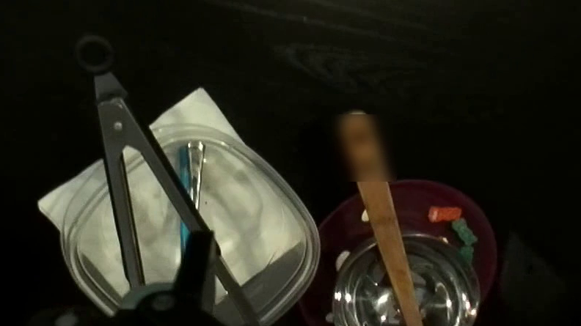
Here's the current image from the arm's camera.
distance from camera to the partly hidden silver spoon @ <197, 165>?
429 millimetres
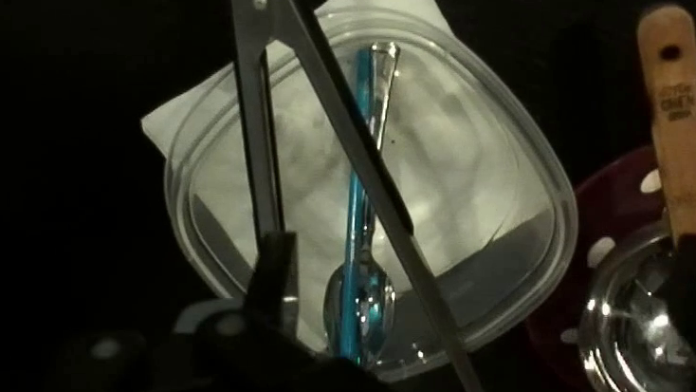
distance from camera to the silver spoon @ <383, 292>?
341 millimetres
